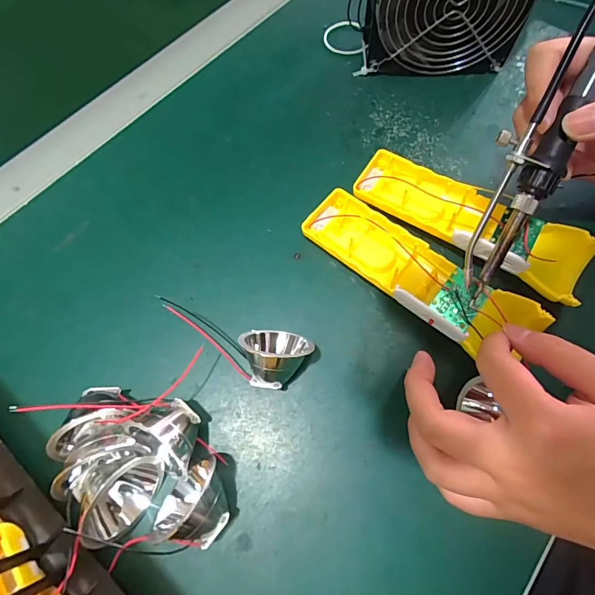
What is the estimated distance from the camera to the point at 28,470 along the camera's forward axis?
240 millimetres

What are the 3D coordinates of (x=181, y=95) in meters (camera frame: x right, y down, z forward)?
(-0.093, -0.169, 0.320)

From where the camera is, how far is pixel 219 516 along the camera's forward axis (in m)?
0.219

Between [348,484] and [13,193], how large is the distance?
31.1 cm

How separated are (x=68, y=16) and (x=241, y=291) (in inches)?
51.34

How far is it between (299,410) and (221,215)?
149 millimetres

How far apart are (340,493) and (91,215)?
10.04 inches

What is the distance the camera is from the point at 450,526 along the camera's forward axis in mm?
220

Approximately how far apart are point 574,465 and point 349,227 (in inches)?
7.14

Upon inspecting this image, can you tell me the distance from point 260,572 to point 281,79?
0.348 metres

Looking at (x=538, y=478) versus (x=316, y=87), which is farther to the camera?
(x=316, y=87)

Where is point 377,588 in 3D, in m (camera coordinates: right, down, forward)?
(0.044, 0.154, 0.219)

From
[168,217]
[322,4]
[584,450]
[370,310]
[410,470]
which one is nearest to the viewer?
[584,450]

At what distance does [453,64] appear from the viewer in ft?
1.007

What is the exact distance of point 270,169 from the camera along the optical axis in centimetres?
30.4

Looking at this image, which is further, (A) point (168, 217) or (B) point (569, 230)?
(A) point (168, 217)

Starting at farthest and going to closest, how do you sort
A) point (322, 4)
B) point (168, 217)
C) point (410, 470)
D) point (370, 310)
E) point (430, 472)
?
1. point (322, 4)
2. point (168, 217)
3. point (370, 310)
4. point (410, 470)
5. point (430, 472)

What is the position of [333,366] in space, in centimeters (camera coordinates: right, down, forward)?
(2.5, 4.3, 25.4)

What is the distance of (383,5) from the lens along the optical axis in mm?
273

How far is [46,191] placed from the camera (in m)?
0.305

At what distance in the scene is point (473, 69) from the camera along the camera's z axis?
31.0 centimetres

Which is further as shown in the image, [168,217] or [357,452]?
[168,217]

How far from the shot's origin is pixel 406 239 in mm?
256
